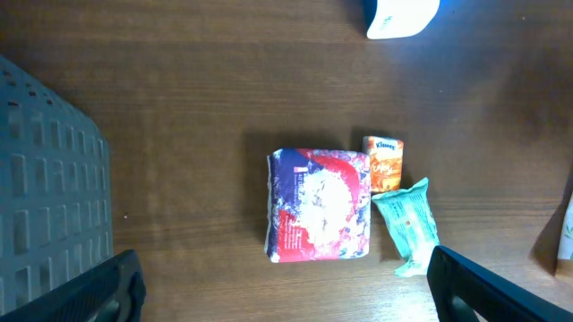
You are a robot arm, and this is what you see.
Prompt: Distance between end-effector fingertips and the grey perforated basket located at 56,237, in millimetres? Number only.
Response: 234

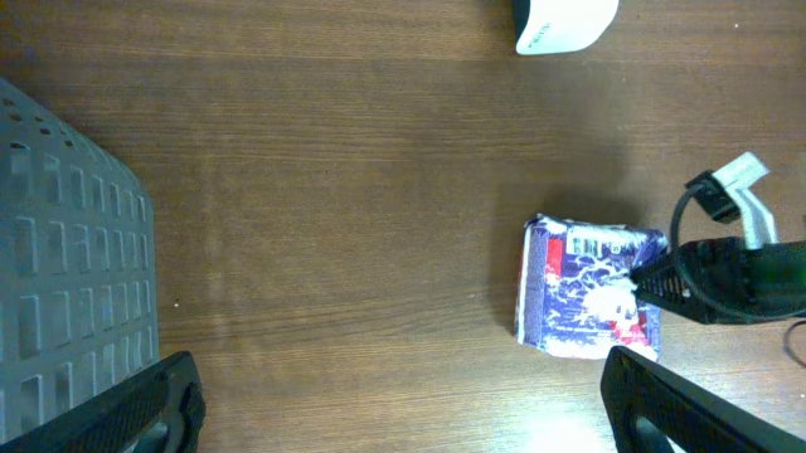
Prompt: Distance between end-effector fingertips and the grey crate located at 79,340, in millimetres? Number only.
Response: 228

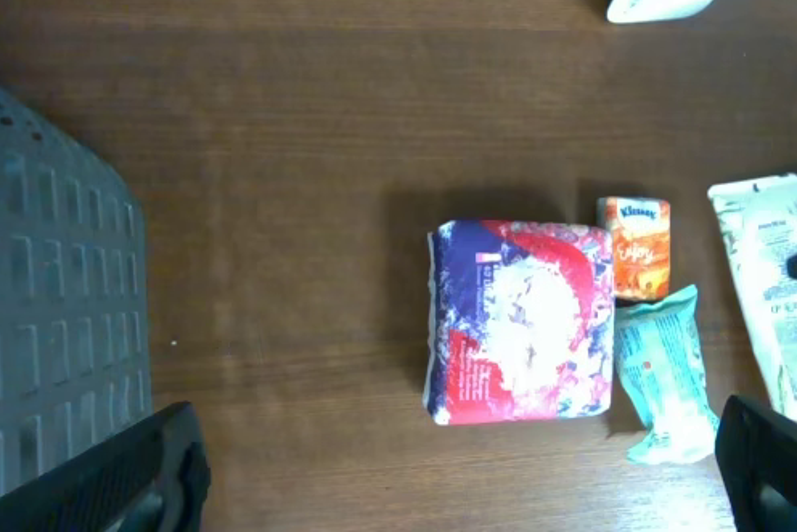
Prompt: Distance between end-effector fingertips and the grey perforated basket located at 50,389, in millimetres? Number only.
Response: 234

